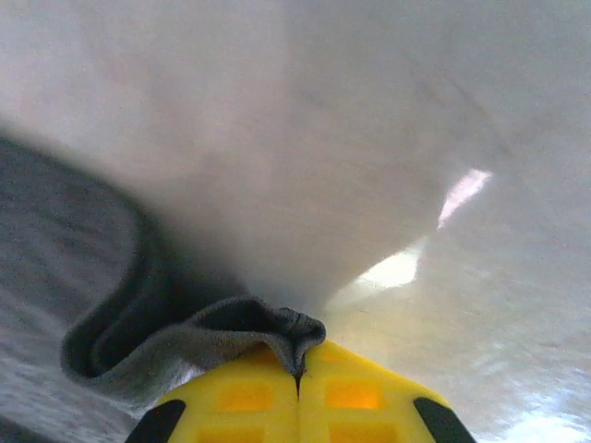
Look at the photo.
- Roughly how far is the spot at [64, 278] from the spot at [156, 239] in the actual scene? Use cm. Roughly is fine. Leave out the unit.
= 4
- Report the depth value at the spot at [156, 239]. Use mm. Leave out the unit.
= 89
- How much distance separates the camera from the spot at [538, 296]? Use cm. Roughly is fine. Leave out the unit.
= 7
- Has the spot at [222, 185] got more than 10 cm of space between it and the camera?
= no
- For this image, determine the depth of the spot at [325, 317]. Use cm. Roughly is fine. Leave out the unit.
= 9
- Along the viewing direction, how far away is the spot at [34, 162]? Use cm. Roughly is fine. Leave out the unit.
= 8
